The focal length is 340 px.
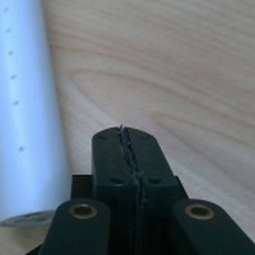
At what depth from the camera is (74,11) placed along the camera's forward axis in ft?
0.509

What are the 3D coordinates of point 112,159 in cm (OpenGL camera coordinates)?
(-0.4, -0.8, -8.8)

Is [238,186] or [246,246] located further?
[238,186]

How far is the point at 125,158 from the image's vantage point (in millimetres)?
90

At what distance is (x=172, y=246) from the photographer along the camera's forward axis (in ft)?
0.247

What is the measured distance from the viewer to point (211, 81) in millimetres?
143

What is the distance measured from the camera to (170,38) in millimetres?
150

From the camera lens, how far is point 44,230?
117mm

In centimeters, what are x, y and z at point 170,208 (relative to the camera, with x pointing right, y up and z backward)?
(0.9, -1.7, -7.4)

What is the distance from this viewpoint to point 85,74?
14.3cm

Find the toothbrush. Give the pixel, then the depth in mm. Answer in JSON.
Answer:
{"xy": [14, 87], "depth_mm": 121}

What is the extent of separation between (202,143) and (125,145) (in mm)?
47

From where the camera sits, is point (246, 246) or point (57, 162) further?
point (57, 162)

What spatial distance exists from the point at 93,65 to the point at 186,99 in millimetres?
41

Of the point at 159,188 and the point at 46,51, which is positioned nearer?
the point at 159,188

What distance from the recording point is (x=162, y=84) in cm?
14.2

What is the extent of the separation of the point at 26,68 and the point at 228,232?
0.091m
